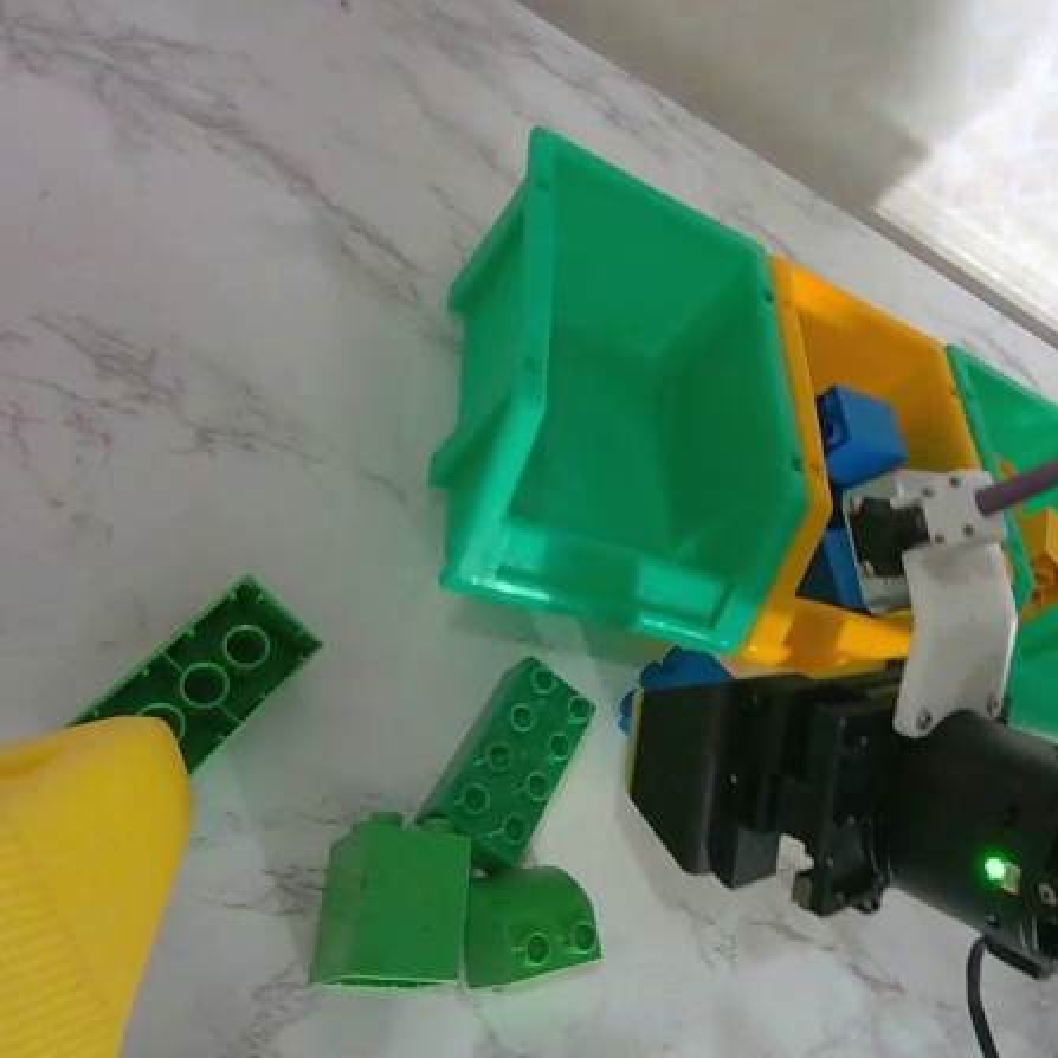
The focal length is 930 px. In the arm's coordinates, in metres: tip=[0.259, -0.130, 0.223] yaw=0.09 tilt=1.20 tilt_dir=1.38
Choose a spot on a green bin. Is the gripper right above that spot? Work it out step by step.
Green bin: pixel (621, 460)
Where the gripper would land: (177, 966)
Gap right in the picture ≈ 0.129 m
Gap up in the picture ≈ 0.212 m
Picture right, in the arm's axes = (cos(yaw), sin(yaw)) = (cos(0.09), sin(0.09)) = (0.996, 0.090)
Picture up, in the arm's axes = (-sin(yaw), cos(yaw)) = (-0.090, 0.996)
Move = gap right · picture right + gap up · picture up = 0.129 · (0.996, 0.090) + 0.212 · (-0.090, 0.996) = (0.109, 0.223) m
New position = tip + move = (0.259, -0.130) + (0.109, 0.223) = (0.368, 0.093) m
Length of the move = √(0.109² + 0.223²) = 0.248 m
Lined up (within 0.02 m)? 0.248 ≥ 0.02, so no
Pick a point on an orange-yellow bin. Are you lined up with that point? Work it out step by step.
Orange-yellow bin: pixel (846, 342)
Where the gripper would land: (177, 966)
Gap right in the picture ≈ 0.215 m
Gap up in the picture ≈ 0.284 m
Picture right, in the arm's axes = (cos(yaw), sin(yaw)) = (cos(0.09), sin(0.09)) = (0.996, 0.090)
Picture up, in the arm's axes = (-sin(yaw), cos(yaw)) = (-0.090, 0.996)
Move = gap right · picture right + gap up · picture up = 0.215 · (0.996, 0.090) + 0.284 · (-0.090, 0.996) = (0.189, 0.302) m
New position = tip + move = (0.259, -0.130) + (0.189, 0.302) = (0.448, 0.172) m
Length of the move = √(0.189² + 0.302²) = 0.356 m
Lined up (within 0.02 m)? 0.356 ≥ 0.02, so no
